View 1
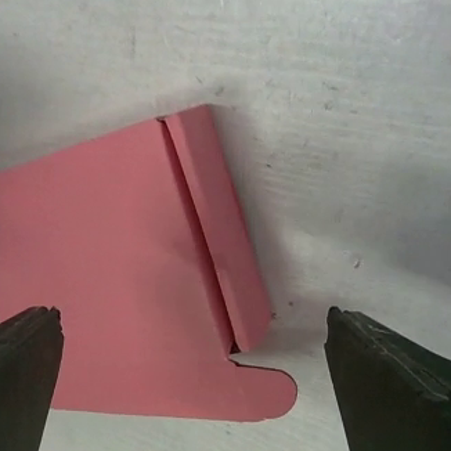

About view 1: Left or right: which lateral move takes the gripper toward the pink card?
Left

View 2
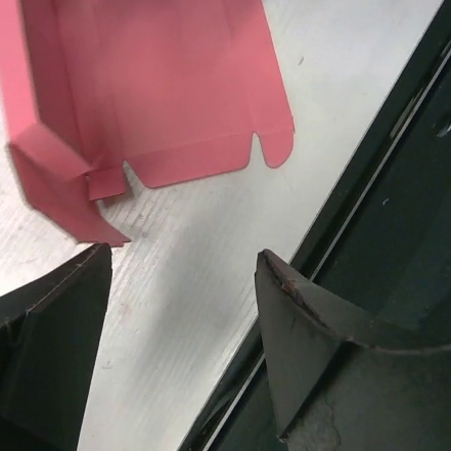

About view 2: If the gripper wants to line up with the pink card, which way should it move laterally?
Left

